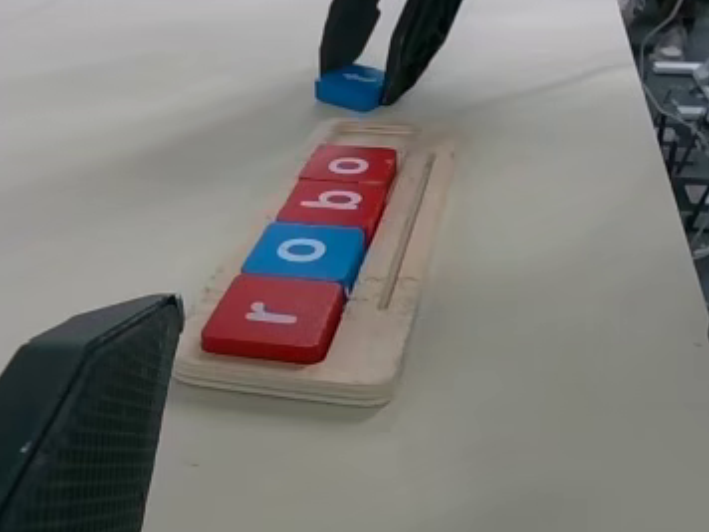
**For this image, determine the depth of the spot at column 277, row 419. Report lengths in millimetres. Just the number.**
189

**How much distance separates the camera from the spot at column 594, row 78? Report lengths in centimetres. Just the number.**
38.6

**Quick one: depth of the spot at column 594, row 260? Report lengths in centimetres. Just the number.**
24.5

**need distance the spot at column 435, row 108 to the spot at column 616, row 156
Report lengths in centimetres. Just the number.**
8.8

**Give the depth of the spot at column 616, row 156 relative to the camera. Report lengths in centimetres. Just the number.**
31.0

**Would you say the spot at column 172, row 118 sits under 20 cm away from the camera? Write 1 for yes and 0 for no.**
0

